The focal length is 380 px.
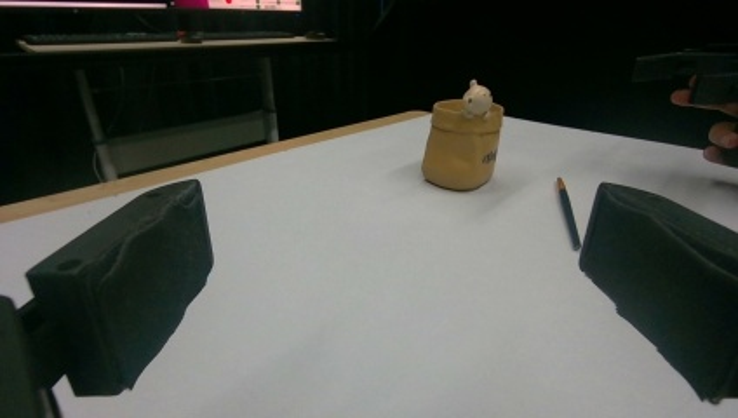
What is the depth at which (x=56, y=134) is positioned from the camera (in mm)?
1624

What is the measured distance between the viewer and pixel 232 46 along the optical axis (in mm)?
1267

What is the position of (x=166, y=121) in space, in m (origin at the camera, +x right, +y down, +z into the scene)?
(-1.008, -0.439, 1.867)

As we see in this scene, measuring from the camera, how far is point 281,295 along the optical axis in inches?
9.48

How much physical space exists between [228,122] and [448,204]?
5.821 feet

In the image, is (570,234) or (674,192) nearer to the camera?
(570,234)

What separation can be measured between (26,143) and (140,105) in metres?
0.459

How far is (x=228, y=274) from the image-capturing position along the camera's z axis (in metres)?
0.259

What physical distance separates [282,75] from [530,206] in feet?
7.098

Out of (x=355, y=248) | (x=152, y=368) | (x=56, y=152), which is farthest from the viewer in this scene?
(x=56, y=152)

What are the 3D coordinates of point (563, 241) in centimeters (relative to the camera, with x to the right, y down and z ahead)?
(15.6, 2.6, 30.3)

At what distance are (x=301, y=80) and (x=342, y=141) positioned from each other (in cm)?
199.6

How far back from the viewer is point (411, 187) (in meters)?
0.398

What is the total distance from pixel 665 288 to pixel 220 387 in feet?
0.592

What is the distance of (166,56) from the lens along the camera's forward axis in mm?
1038

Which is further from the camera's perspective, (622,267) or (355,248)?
(355,248)

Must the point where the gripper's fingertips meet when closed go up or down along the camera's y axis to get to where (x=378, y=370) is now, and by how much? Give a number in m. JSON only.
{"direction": "down", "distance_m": 0.079}

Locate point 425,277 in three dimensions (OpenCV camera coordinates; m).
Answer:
(0.038, 0.047, 0.259)

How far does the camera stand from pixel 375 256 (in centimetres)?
28.1

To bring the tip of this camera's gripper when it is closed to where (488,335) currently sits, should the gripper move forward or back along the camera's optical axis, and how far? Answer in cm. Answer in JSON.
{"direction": "forward", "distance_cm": 9.9}

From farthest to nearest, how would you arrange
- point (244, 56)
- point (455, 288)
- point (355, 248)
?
point (244, 56)
point (355, 248)
point (455, 288)

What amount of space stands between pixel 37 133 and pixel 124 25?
599 mm

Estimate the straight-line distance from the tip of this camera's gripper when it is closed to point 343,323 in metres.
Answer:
0.128

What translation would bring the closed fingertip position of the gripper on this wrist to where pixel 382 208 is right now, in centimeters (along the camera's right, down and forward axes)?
(0.2, -0.3, 24.1)

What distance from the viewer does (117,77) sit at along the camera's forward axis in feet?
5.526

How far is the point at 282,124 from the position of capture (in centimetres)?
235.7

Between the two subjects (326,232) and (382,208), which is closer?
(326,232)
